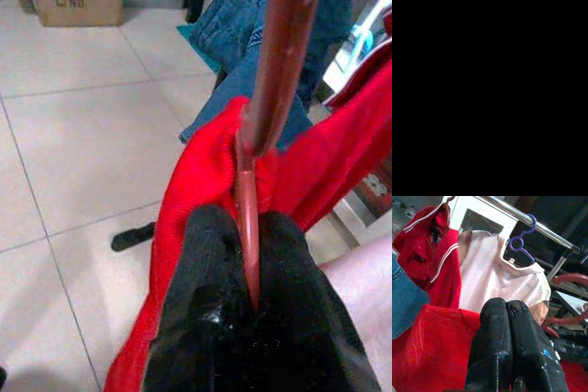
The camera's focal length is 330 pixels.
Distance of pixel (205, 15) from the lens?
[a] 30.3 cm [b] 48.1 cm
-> [b]
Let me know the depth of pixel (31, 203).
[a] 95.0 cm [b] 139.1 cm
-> [a]
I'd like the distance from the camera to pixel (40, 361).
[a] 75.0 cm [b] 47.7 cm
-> [a]
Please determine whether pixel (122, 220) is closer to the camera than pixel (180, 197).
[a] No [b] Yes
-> [a]
